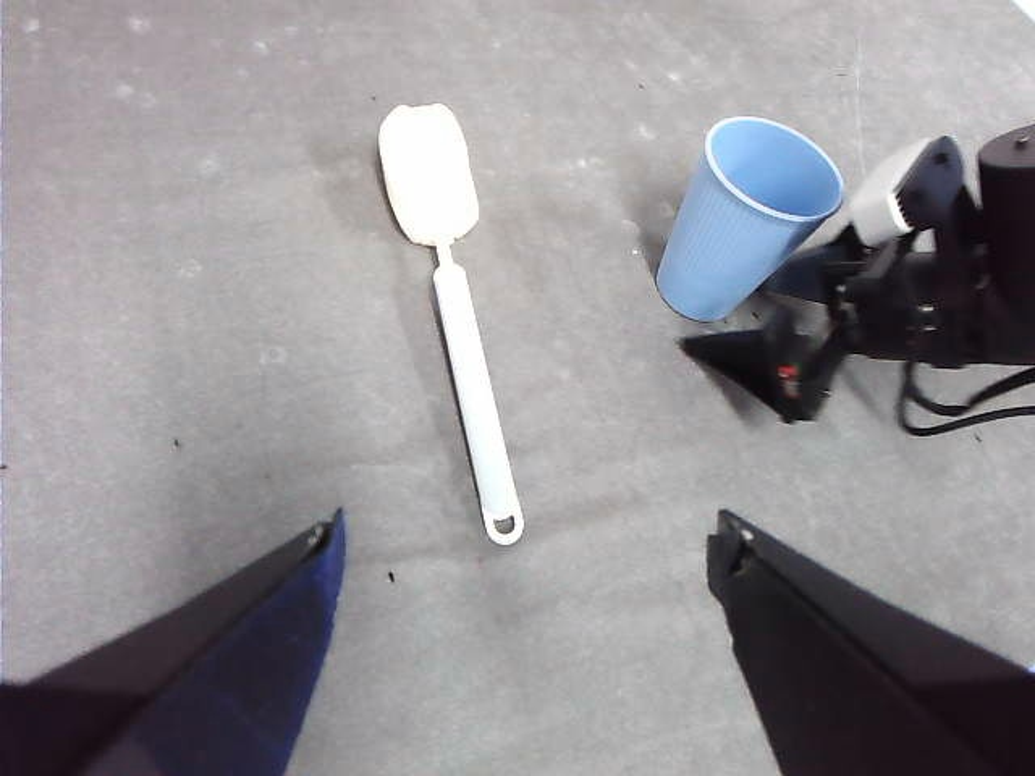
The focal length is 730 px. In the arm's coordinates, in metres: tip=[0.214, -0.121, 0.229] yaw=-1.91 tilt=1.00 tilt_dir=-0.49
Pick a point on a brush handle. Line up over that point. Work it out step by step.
Brush handle: pixel (497, 493)
Going straight down, the gripper lands at: (411, 758)
Error right in the picture ≈ 0.031 m
Error up in the picture ≈ 0.119 m
Picture right, in the arm's axes = (cos(yaw), sin(yaw)) = (cos(-1.91), sin(-1.91)) = (-0.333, -0.943)
Picture up, in the arm's axes = (-sin(yaw), cos(yaw)) = (0.943, -0.333)
Move = error right × picture right + error up × picture up = 0.031 × (-0.333, -0.943) + 0.119 × (0.943, -0.333) = (0.102, -0.069) m
New position = tip + move = (0.214, -0.121) + (0.102, -0.069) = (0.316, -0.190) m
Length of the move = √(0.102² + (-0.069)²) = 0.123 m
Lined up already (within 0.02 m)? 0.123 ≥ 0.02, so no
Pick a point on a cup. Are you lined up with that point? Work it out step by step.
Cup: pixel (717, 270)
Going straight down, the gripper lands at: (411, 758)
Error right in the picture ≈ 0.154 m
Error up in the picture ≈ 0.260 m
Picture right, in the arm's axes = (cos(yaw), sin(yaw)) = (cos(-1.91), sin(-1.91)) = (-0.333, -0.943)
Picture up, in the arm's axes = (-sin(yaw), cos(yaw)) = (0.943, -0.333)
Move = error right × picture right + error up × picture up = 0.154 × (-0.333, -0.943) + 0.260 × (0.943, -0.333) = (0.194, -0.232) m
New position = tip + move = (0.214, -0.121) + (0.194, -0.232) = (0.408, -0.353) m
Length of the move = √(0.194² + (-0.232)²) = 0.302 m
Lined up (within 0.02 m)? 0.302 ≥ 0.02, so no
